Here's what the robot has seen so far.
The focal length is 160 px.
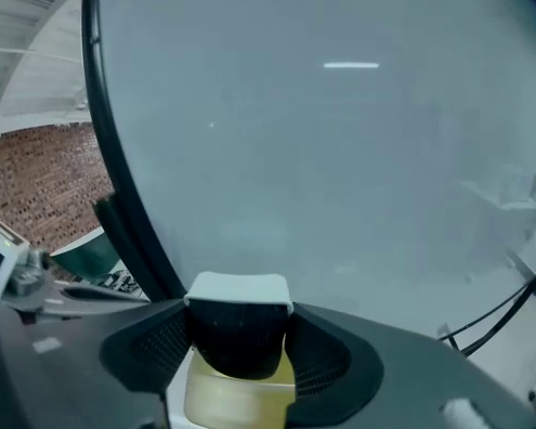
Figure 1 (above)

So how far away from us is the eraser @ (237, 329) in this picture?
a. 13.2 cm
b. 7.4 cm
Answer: b
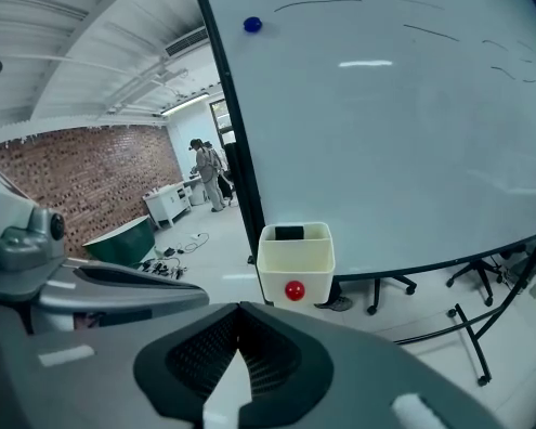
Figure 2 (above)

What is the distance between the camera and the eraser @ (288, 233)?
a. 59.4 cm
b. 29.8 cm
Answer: b
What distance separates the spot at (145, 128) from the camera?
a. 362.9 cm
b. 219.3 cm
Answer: a
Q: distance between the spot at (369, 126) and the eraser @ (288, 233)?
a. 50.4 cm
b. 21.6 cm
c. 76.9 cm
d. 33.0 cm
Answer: b
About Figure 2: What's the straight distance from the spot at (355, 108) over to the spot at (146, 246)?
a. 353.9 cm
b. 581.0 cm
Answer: a
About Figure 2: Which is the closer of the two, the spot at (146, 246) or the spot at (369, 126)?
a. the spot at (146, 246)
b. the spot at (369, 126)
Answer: b
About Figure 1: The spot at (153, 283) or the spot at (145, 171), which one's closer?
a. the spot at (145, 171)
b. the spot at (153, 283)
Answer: a
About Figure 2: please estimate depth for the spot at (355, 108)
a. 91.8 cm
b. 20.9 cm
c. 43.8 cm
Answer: b
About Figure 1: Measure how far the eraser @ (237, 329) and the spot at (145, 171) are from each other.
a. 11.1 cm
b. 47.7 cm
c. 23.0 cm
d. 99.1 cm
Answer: a
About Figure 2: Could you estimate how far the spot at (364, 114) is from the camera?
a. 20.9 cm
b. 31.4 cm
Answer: a
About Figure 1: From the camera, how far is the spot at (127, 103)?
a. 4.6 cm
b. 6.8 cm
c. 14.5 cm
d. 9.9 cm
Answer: b
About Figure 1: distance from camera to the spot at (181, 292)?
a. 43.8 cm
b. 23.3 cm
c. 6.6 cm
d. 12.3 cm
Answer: d
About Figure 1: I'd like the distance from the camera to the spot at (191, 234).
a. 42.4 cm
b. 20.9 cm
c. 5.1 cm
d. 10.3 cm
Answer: d
